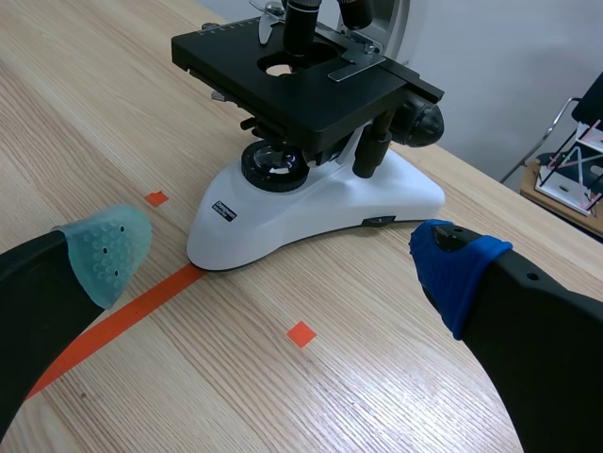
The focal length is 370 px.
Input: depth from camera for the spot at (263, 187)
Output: About 0.334 meters
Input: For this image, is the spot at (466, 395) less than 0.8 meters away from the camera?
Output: Yes
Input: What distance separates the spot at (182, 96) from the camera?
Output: About 0.532 meters
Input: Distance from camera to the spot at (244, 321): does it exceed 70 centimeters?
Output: No
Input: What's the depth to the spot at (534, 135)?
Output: About 1.333 meters
